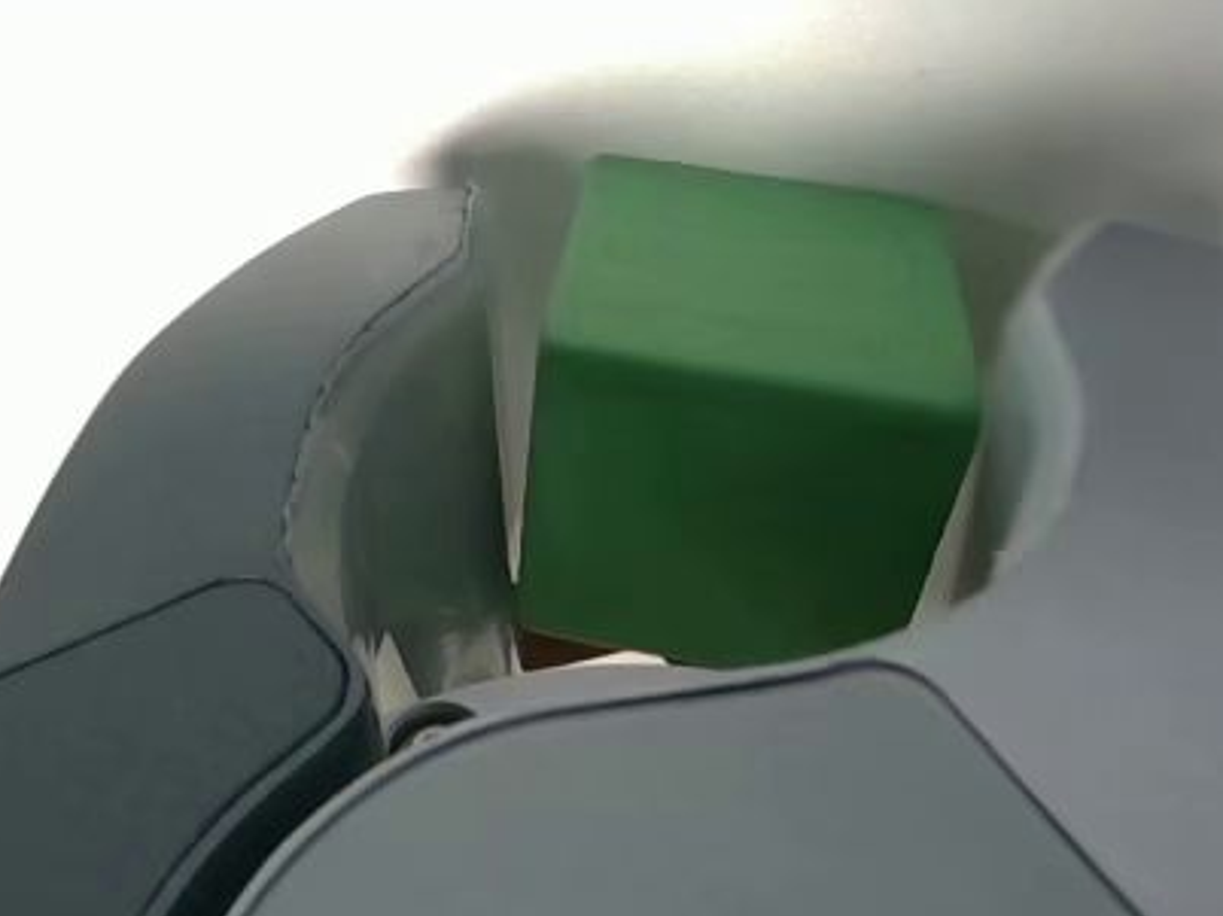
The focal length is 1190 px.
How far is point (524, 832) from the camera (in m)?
0.055
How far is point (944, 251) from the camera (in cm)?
12.2
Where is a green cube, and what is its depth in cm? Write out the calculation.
Position in the image: (746, 409)
Edge pixels: (537, 392), (970, 456)
Apparent span = sqrt((970 - 537)^2 + (456 - 392)^2) = 438 px
Actual span ≈ 3.8 cm
Distance from the camera = focal length * actual span / apparent span = 1190 * 3.8 / 438 = 10.3 cm
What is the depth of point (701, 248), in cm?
12.0
